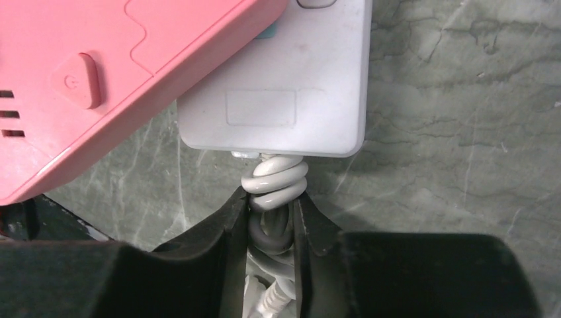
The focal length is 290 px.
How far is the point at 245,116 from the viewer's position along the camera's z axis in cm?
11.0

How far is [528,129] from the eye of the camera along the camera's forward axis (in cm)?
10.4

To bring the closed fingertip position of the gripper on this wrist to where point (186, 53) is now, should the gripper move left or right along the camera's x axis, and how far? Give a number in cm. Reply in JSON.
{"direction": "left", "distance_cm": 2.2}

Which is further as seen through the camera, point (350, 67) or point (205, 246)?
point (350, 67)

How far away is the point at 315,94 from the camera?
4.00 inches

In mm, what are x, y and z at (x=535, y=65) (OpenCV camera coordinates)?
(88, -32, 100)

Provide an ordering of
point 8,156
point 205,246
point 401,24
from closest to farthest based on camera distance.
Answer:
point 205,246 < point 8,156 < point 401,24

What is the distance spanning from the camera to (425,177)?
125mm

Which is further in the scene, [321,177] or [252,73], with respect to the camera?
[321,177]

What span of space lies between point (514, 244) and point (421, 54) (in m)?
0.085

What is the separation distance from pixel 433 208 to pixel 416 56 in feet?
0.214

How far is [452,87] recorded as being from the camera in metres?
0.113

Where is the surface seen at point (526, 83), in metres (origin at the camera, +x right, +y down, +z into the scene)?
(0.086, -0.027, 0.102)

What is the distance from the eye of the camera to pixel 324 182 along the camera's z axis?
148 mm

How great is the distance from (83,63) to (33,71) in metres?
0.019

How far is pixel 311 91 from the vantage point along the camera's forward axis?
0.334ft

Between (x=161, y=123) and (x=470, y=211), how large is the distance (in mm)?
185

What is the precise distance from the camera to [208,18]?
77mm

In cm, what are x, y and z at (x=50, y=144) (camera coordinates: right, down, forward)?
(-7.7, -0.4, 9.3)

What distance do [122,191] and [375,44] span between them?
22.0 cm

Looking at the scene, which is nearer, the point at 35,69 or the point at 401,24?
the point at 35,69

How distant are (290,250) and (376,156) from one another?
2.31 inches

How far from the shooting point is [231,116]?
11.1 cm

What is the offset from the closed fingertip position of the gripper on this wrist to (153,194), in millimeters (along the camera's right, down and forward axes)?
(-95, 9, 68)

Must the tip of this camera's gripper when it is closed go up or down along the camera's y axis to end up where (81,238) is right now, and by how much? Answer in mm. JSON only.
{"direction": "down", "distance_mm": 63}

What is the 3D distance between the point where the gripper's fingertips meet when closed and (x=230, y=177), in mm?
40

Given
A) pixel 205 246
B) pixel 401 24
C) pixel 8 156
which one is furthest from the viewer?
pixel 401 24
